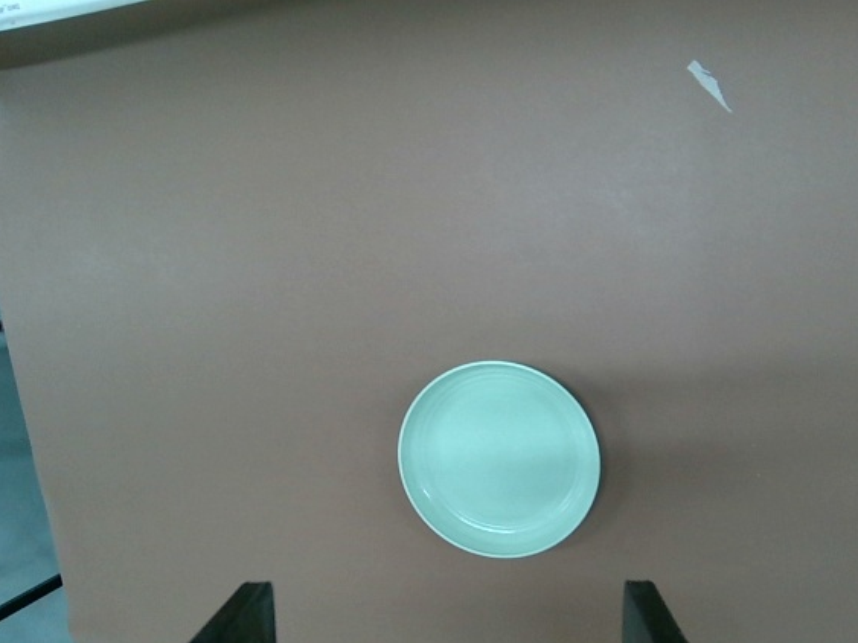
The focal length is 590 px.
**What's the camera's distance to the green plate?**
0.59 meters

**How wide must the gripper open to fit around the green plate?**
0.20 meters

